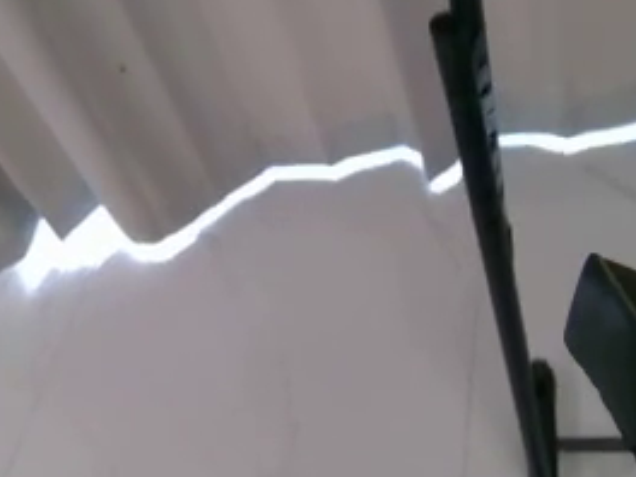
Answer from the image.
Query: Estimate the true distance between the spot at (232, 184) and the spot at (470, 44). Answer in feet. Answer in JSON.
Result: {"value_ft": 3.2}
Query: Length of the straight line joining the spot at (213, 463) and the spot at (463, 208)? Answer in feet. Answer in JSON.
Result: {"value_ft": 1.9}
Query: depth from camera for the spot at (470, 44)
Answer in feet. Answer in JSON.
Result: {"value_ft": 1.7}
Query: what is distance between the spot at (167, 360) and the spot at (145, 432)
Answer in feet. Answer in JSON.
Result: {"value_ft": 0.4}
